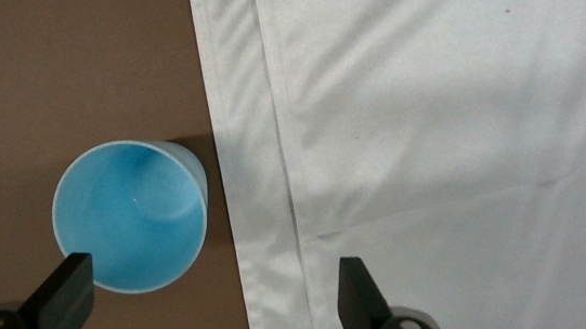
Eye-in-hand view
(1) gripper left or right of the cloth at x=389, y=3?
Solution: left
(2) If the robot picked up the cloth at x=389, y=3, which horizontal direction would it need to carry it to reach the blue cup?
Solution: left
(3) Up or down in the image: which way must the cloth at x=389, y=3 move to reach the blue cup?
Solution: down
